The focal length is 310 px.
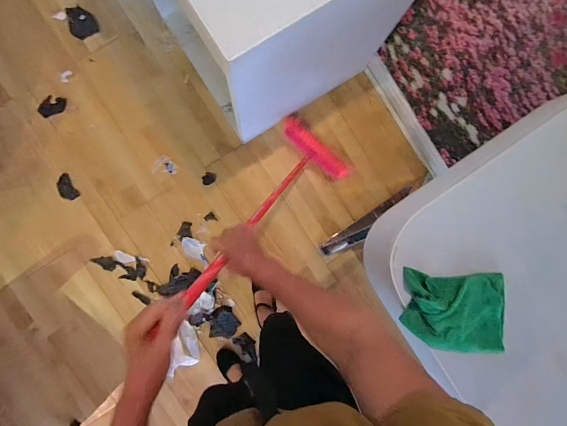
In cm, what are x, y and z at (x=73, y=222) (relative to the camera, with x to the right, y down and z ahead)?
(-82.9, 3.7, 121.5)

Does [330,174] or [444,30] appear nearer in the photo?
[444,30]

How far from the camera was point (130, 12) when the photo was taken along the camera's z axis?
1.286 meters

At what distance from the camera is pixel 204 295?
1.261 m

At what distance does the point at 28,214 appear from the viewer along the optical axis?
1.194m

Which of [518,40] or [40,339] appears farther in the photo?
[40,339]

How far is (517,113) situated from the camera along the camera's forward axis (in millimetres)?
870

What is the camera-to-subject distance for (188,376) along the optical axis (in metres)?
1.256

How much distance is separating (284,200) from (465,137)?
2.366ft

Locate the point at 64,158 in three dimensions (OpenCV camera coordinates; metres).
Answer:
(-0.861, -0.215, 1.211)

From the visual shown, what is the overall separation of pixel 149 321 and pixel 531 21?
1013 mm

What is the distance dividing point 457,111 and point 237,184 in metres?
0.847

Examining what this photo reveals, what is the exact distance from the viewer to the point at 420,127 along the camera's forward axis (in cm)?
126.2

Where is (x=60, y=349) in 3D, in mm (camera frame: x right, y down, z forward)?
(-912, 558, 1257)

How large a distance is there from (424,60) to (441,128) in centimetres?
26.3

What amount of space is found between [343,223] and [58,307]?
120.6 centimetres

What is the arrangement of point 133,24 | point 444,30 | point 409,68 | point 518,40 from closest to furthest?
point 518,40
point 444,30
point 409,68
point 133,24

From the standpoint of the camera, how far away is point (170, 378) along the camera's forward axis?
1252 millimetres

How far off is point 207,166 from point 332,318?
3.142 feet

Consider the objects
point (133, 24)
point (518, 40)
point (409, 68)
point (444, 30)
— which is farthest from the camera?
point (133, 24)

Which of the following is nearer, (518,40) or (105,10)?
(518,40)

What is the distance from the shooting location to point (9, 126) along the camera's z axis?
1.196 meters

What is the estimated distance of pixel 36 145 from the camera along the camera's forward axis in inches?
47.33
